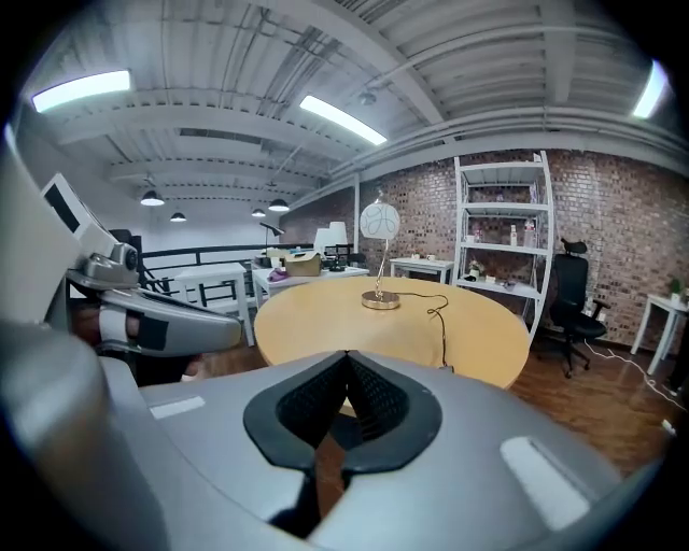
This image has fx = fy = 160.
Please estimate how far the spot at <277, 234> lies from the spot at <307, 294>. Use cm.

Approx. 133.0 centimeters

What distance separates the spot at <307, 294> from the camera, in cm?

Approx. 74.3 centimeters

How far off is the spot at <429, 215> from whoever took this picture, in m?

Approx. 2.377 meters

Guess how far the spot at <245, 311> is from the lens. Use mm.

Approx. 1335 millimeters

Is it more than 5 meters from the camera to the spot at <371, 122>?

No

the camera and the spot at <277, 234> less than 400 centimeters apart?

Yes

